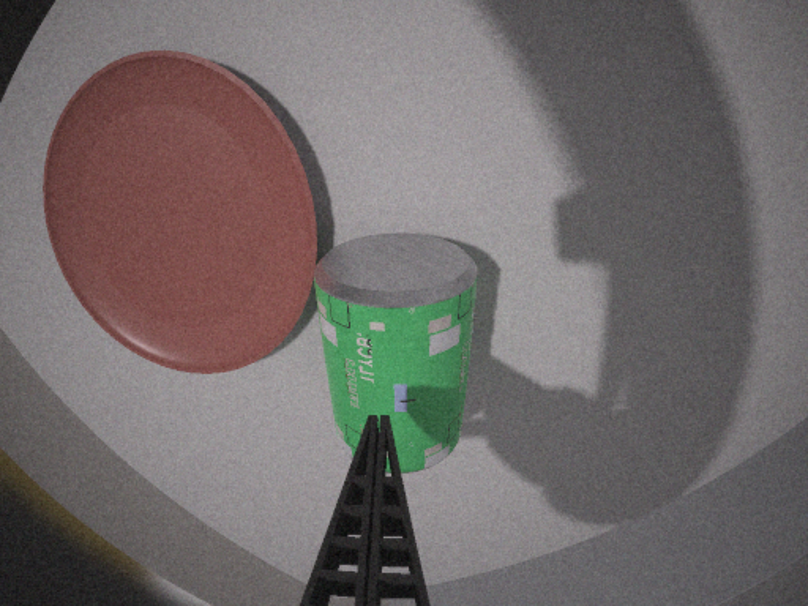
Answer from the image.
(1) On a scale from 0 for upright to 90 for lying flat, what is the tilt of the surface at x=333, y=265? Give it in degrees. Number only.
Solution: 0
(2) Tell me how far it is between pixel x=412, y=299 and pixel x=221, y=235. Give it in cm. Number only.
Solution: 13.1
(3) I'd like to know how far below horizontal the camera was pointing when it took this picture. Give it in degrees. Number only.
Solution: 61
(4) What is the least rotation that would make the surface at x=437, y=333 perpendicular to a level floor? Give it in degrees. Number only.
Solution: 59
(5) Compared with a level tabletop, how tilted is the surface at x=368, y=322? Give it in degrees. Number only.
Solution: 13
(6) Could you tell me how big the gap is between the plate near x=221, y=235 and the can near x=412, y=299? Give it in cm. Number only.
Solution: 1.0
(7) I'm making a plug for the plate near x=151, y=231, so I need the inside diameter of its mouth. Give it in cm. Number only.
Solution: 20.1
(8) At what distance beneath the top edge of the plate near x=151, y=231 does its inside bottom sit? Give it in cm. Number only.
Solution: 1.2
